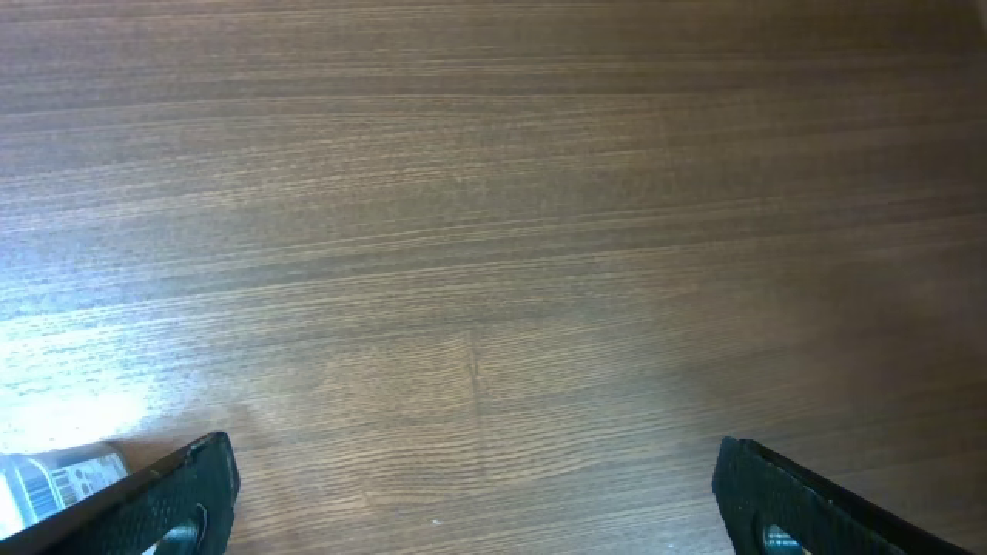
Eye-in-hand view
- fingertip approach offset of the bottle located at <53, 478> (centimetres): 10
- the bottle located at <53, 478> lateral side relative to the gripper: left
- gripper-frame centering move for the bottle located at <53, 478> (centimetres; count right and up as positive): -20, -11
